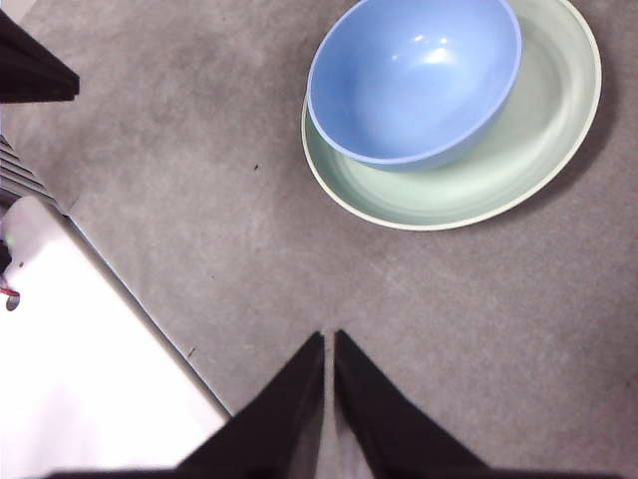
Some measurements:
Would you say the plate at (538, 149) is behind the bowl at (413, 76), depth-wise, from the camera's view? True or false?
false
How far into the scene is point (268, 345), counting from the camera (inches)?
approximately 12.8 inches
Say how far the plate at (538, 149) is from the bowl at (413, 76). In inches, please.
approximately 4.3 inches
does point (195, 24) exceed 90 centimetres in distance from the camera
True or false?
false
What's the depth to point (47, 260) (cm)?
approximately 44.2 centimetres
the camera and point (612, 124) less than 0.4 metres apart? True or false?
true
